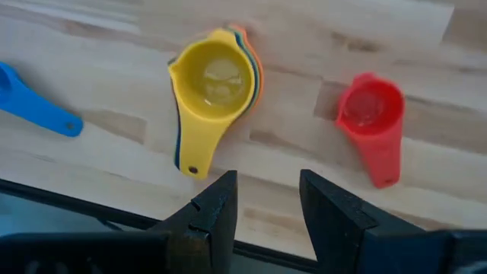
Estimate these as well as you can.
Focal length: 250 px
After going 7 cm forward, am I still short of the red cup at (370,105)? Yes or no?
yes

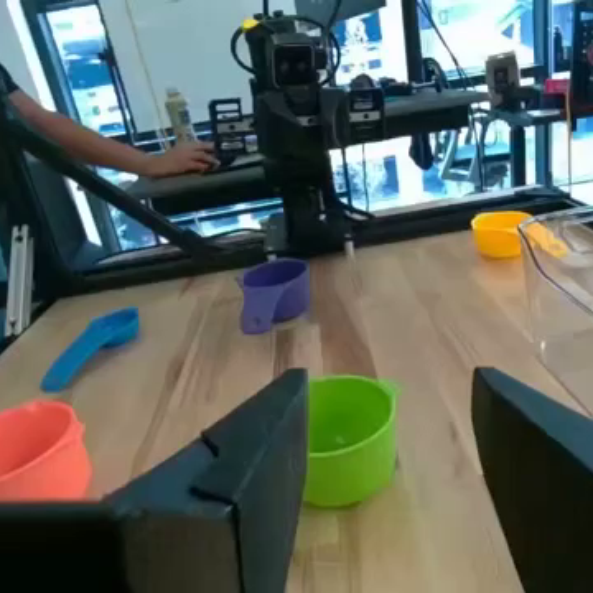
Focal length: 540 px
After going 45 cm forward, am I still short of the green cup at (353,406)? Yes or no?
no

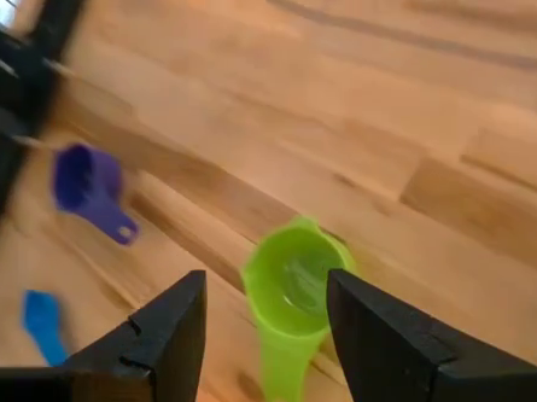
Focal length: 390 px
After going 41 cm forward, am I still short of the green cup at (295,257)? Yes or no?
no

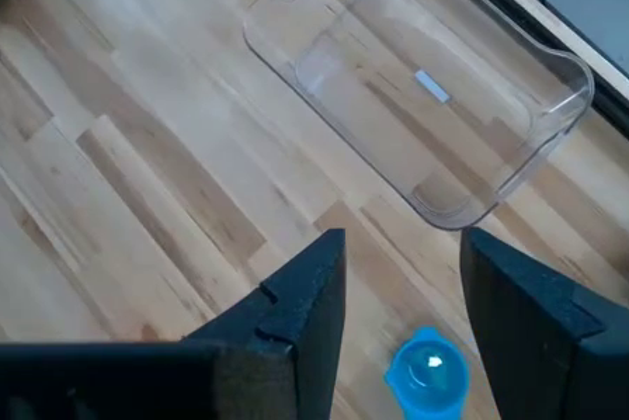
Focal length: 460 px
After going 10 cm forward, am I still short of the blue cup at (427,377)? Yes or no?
yes

